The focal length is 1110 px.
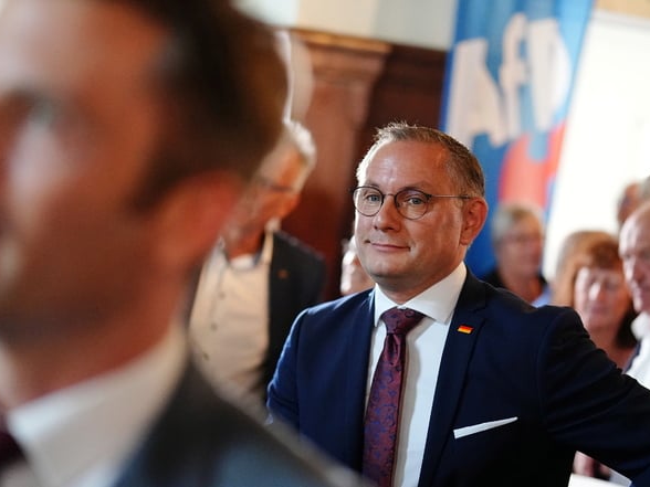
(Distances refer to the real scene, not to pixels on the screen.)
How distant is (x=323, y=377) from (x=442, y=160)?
41 cm

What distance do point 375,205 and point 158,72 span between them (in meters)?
1.19

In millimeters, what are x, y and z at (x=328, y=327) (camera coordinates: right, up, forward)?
(7, -142, 1865)

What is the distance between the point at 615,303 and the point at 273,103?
9.82ft

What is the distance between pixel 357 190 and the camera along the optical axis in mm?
1785

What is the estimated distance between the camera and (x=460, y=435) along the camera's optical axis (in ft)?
5.70

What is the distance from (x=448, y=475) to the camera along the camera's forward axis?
1.74 meters

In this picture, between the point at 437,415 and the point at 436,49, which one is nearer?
the point at 437,415

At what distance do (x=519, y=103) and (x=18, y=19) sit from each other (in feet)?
15.7

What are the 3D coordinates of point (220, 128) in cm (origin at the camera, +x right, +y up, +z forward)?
(-6, 6, 61)

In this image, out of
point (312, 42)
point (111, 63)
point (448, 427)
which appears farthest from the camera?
point (312, 42)

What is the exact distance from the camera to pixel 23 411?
621 mm

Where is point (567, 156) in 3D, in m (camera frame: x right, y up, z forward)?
(1.62, 0.58, 7.36)

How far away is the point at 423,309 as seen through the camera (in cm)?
182

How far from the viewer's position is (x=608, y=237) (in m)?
3.69

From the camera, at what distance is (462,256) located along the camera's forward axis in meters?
1.89

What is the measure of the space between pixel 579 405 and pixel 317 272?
5.63 feet

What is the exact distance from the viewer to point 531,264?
4.56m

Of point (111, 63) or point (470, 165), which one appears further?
point (470, 165)

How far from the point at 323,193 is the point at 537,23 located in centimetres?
137

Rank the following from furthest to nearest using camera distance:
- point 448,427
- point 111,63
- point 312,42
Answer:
point 312,42 → point 448,427 → point 111,63

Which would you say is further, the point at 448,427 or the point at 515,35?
the point at 515,35

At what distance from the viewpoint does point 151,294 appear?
62 cm
